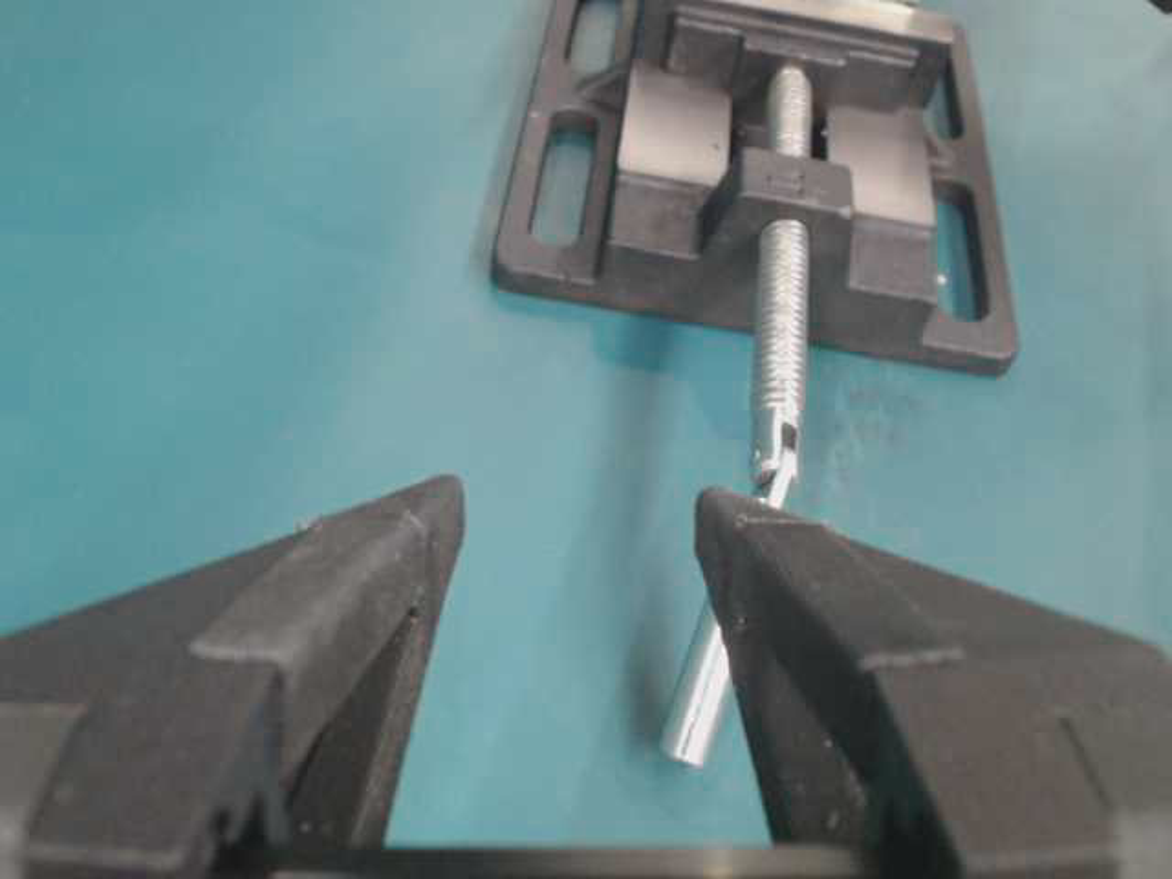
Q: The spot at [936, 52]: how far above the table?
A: The spot at [936, 52] is 4.8 cm above the table.
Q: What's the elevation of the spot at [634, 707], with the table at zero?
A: Relative to the table, the height of the spot at [634, 707] is 0.0 cm.
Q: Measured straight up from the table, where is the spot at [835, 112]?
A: The spot at [835, 112] is 2.7 cm above the table.
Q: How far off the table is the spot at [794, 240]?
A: The spot at [794, 240] is 4.2 cm above the table.
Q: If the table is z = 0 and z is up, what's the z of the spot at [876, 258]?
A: Measured up from the table, the spot at [876, 258] is at 2.4 cm.
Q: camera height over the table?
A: The lens's height over the table is 25.3 cm.
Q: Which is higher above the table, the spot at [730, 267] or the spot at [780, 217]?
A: The one that's higher is the spot at [780, 217].
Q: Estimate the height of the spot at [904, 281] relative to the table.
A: Measured up from the table, the spot at [904, 281] is at 2.4 cm.
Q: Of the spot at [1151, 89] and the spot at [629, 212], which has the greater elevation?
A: Of the spot at [1151, 89] and the spot at [629, 212], the spot at [629, 212] is higher.
